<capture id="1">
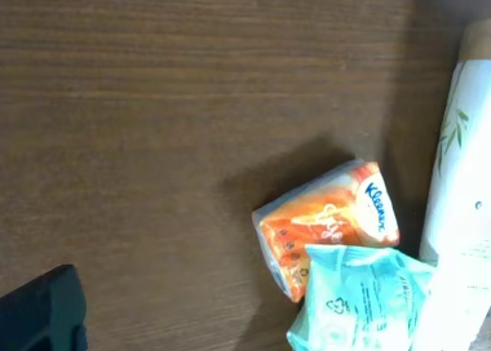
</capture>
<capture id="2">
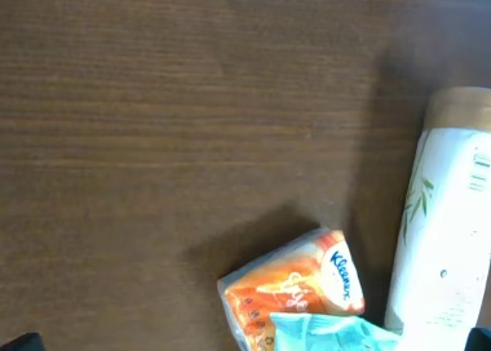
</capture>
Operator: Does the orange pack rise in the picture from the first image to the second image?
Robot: no
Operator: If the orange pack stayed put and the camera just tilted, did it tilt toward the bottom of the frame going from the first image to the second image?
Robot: no
